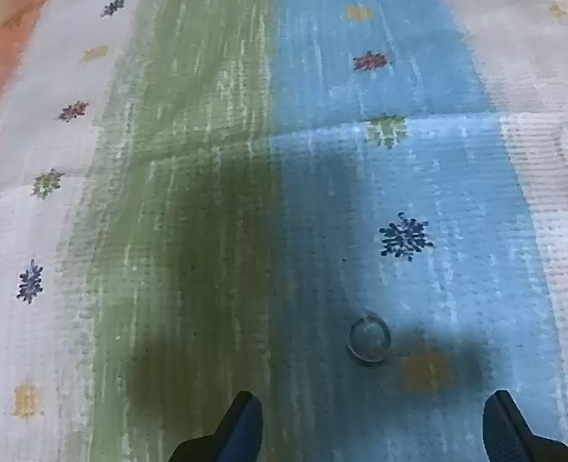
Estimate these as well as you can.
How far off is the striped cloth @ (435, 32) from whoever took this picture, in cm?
24.2 centimetres.
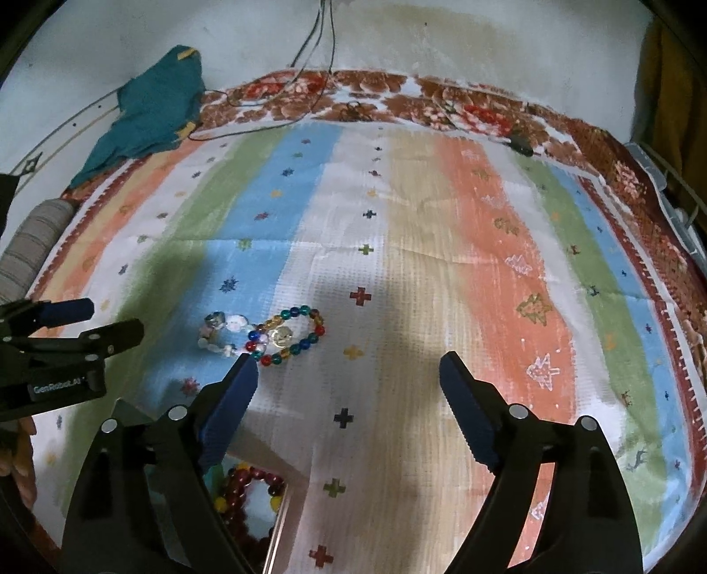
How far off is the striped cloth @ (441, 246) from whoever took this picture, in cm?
29.2 centimetres.
